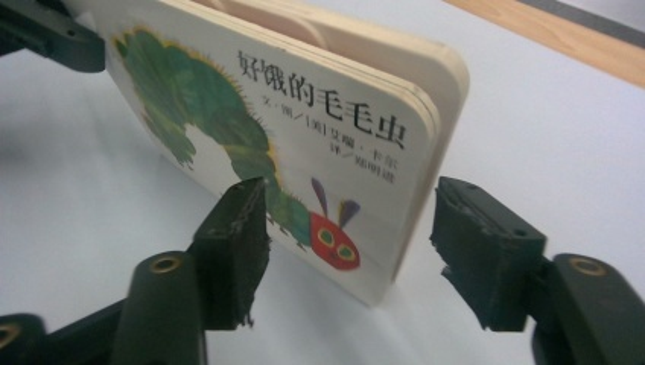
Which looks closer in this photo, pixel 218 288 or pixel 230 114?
pixel 218 288

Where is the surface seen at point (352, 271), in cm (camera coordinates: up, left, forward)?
(-4.0, -1.4, 14.8)

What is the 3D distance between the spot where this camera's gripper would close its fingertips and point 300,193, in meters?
0.017

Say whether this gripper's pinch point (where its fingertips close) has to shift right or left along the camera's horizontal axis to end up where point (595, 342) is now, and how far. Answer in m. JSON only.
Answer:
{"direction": "right", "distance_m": 0.031}

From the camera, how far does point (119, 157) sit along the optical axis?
0.236m

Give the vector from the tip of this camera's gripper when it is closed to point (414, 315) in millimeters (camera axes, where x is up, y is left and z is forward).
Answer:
(-59, -36, 48)

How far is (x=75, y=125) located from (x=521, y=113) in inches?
13.50

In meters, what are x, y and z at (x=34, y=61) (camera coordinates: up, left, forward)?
(0.118, 0.281, 0.321)

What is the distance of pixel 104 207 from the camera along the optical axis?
21.0 cm

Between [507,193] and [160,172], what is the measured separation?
224mm

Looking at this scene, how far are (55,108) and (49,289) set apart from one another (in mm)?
171

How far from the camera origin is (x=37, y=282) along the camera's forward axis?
0.182m

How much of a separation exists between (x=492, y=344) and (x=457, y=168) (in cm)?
10.5

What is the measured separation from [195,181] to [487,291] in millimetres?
188

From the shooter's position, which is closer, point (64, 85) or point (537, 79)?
point (537, 79)

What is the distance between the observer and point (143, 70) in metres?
0.148

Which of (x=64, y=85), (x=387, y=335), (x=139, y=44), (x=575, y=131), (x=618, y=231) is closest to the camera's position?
(x=139, y=44)

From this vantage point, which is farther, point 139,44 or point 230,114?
point 139,44

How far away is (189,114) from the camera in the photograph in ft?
0.467

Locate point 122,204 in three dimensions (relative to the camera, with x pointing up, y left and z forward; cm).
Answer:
(-1.4, 12.8, 21.1)

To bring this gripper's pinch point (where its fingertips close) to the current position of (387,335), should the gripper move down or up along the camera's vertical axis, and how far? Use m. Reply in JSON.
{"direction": "down", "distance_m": 0.066}

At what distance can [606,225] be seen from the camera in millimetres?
184

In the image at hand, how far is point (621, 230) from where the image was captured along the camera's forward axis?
182 mm

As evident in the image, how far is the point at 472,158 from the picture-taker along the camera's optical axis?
0.714ft

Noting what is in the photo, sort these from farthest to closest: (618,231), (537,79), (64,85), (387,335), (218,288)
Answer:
(64,85)
(537,79)
(618,231)
(387,335)
(218,288)

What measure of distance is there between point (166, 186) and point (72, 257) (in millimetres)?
65

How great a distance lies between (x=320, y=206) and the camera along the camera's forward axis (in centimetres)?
11.0
